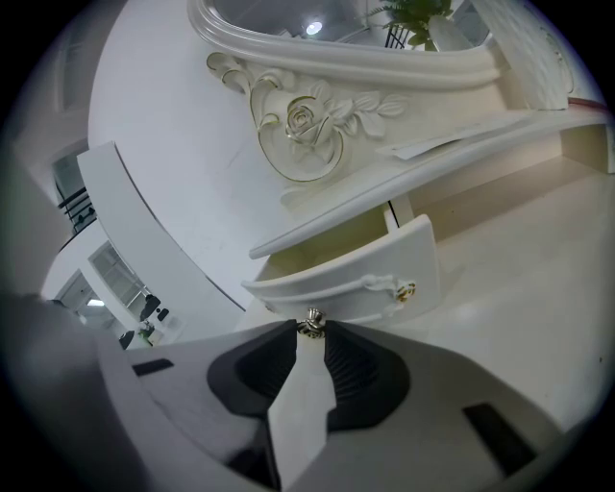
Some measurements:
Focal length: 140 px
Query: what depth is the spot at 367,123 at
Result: 14.4 cm.
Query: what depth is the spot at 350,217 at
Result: 9.5 cm.
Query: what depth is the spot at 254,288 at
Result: 10.8 cm.
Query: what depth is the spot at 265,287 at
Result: 10.2 cm.
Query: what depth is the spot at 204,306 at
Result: 64.0 cm.
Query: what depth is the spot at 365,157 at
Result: 17.3 cm.
